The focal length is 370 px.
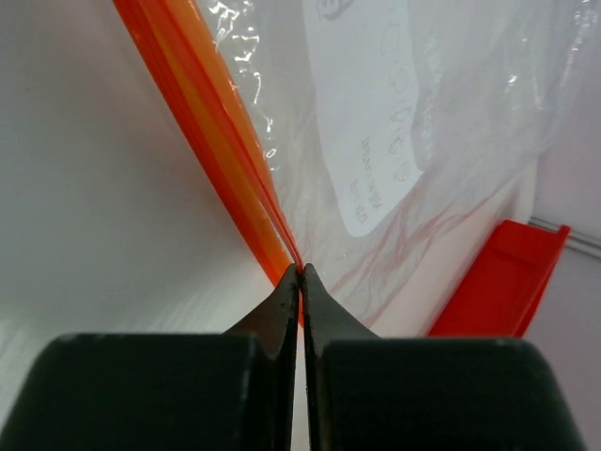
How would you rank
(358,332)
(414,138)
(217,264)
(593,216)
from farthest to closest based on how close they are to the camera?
(593,216) → (414,138) → (217,264) → (358,332)

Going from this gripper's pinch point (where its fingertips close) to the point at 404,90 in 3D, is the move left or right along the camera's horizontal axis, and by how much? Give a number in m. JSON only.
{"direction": "right", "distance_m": 0.059}

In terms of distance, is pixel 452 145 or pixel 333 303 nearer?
pixel 333 303

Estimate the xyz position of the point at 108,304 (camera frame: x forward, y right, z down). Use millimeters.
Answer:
(111, -59, 24)

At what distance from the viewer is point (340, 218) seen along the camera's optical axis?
0.655 feet

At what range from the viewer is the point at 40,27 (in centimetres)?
7.7

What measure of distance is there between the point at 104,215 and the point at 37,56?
0.132ft

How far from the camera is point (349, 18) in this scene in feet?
0.49

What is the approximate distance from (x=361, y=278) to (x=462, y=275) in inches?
10.77

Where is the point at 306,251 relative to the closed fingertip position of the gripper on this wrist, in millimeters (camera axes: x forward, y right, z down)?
(38, 5, -4)

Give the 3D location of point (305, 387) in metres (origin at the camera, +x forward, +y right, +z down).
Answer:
(0.047, 0.001, 0.021)

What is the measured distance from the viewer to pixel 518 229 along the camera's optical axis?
19.09 inches

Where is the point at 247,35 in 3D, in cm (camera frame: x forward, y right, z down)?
(11.9, -1.7, -6.2)

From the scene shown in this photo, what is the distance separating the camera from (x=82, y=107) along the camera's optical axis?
8.7 cm

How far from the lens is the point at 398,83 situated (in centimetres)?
19.2

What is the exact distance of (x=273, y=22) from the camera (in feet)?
0.41

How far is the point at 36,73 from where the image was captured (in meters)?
0.08

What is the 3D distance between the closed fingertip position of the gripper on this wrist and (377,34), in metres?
0.11

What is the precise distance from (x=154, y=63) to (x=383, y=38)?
0.380ft

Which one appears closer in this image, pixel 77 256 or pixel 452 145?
pixel 77 256

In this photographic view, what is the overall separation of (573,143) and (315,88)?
0.54 m

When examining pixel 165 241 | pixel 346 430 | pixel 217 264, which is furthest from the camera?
pixel 217 264

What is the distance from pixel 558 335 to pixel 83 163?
85.3cm

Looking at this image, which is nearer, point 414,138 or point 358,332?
point 358,332

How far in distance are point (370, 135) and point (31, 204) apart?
151mm

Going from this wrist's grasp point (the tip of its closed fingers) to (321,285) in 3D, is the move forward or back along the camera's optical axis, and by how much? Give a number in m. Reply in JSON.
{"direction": "back", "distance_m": 0.030}

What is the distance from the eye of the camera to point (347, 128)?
17.5cm
